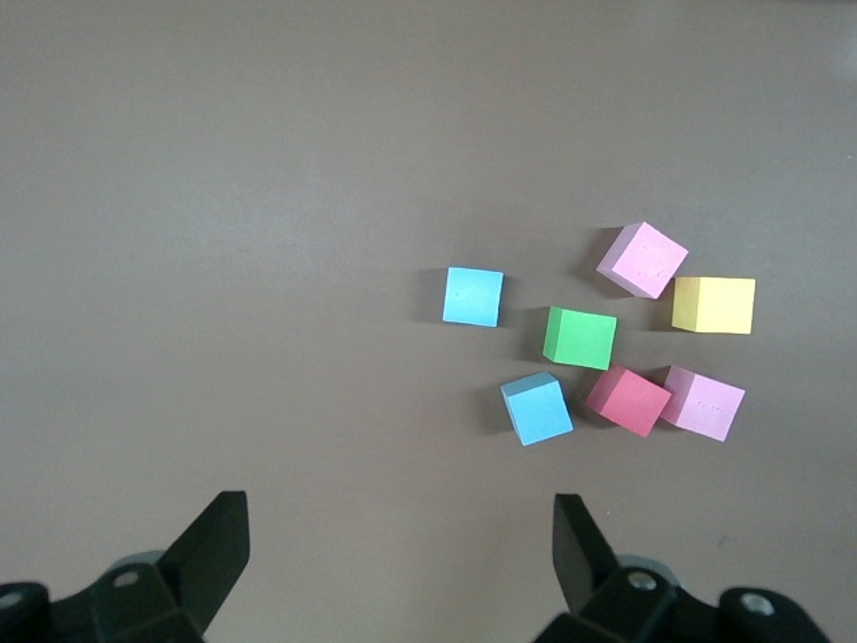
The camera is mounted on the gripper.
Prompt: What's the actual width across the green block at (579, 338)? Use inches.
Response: 2.8

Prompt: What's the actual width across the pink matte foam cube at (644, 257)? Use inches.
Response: 2.8

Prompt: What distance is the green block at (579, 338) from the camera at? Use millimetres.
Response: 575

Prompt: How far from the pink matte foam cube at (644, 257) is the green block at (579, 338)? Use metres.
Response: 0.113

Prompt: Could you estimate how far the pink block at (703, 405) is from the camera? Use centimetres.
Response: 58.2

